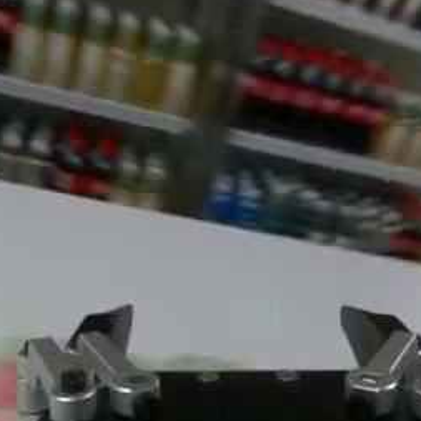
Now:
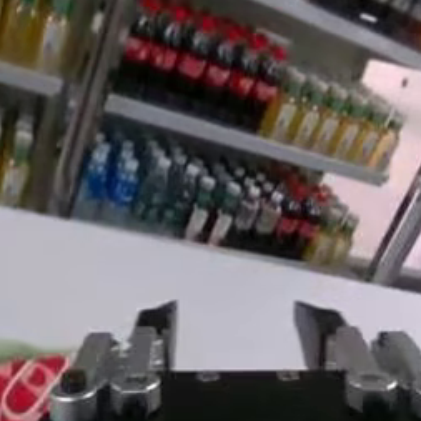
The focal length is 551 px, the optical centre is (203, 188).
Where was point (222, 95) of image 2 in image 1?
[333, 122]
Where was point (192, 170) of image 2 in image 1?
[307, 195]
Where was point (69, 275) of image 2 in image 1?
[270, 272]
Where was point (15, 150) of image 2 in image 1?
[148, 184]
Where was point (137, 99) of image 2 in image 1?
[255, 131]
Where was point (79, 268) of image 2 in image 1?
[275, 268]
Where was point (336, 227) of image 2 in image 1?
out of view
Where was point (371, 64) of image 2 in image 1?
out of view
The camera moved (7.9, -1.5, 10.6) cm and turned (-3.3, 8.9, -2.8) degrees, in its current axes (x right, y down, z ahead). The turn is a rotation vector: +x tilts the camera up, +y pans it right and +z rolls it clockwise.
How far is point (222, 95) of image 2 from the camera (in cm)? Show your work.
In image 1: (333, 122)
Lens distortion: small
With the camera's turn undone = (333, 122) rotated by (3.3, -8.9, 2.8) degrees = (250, 96)
Parallax in x = 250 - 222 = 28 px
Pixels from centre = 250 - 203 = 47 px
Depth = (focal length * move right - pixels from centre * move ahead) / parallax = (551 * 7.9 - 47 * 10.6) / 28 = (4352.9 - 498.2) / 28 = 3854.7 / 28 = 137.7 cm
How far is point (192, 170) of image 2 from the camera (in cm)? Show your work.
In image 1: (307, 195)
Lens distortion: small
With the camera's turn undone = (307, 195) rotated by (3.3, -8.9, 2.8) degrees = (221, 166)
Parallax in x = 221 - 192 = 29 px
Pixels from centre = 221 - 203 = 18 px
Depth = (focal length * move right - pixels from centre * move ahead) / parallax = (551 * 7.9 - 18 * 10.6) / 29 = (4352.9 - 190.8) / 29 = 4162.1 / 29 = 143.5 cm
